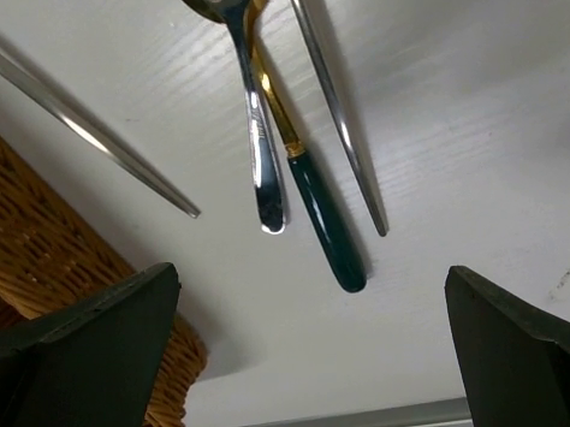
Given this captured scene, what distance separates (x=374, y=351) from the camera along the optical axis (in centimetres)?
28.5

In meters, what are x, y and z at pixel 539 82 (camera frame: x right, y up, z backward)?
(0.093, 0.048, -0.163)

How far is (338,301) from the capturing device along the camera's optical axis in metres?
0.267

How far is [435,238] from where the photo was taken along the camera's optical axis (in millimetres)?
220

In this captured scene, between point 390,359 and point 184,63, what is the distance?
0.667 feet

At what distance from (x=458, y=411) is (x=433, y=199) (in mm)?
172

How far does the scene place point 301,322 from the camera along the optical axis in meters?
0.289

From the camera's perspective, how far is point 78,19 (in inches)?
8.24

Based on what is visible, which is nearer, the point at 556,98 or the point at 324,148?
the point at 556,98

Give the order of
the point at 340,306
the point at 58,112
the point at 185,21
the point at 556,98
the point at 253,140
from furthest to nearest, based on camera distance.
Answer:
the point at 340,306, the point at 58,112, the point at 253,140, the point at 185,21, the point at 556,98

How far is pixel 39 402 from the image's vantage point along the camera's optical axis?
0.084 meters

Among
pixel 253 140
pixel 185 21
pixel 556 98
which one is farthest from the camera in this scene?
pixel 253 140

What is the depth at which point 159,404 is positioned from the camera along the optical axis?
0.277 m

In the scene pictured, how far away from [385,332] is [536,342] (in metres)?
0.197

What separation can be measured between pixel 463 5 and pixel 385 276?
0.136 m

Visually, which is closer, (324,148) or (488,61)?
(488,61)

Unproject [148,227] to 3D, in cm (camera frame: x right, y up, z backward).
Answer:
(-7.7, -0.8, -27.8)

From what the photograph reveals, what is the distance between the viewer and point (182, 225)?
0.269m

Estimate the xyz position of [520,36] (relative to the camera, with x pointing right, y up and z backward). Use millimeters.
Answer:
(82, 62, -157)

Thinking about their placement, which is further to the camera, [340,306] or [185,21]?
[340,306]

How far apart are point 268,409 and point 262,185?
0.216m

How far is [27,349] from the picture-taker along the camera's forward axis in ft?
0.276

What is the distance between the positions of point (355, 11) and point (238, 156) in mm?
88
